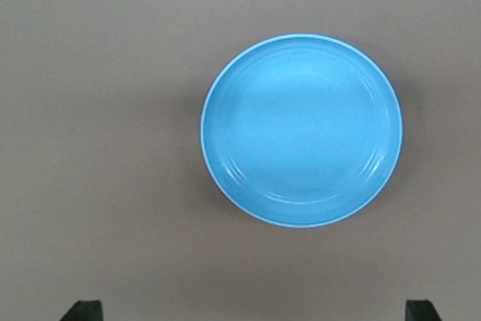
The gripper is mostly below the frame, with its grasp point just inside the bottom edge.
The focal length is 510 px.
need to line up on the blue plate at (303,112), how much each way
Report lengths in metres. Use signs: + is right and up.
[+0.025, +0.036]

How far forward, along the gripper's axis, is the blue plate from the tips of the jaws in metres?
0.359

